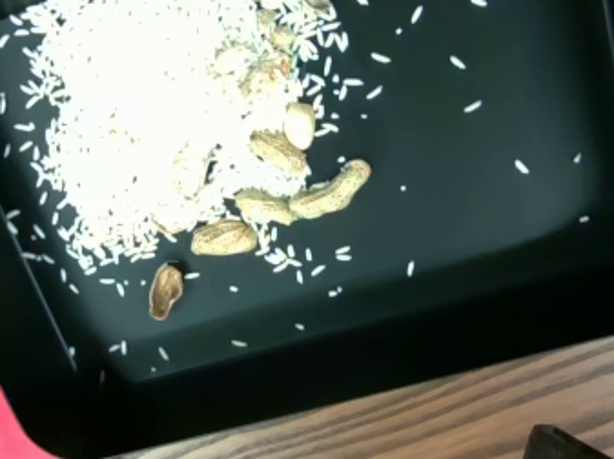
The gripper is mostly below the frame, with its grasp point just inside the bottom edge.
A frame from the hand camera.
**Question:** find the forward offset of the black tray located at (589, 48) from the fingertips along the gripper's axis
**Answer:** 14.7 cm from the fingertips.

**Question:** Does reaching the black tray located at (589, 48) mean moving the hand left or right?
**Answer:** Right, no doubt.

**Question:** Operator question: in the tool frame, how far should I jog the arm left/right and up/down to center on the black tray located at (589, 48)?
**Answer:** Move 12.5 cm to the right and 4.5 cm up.

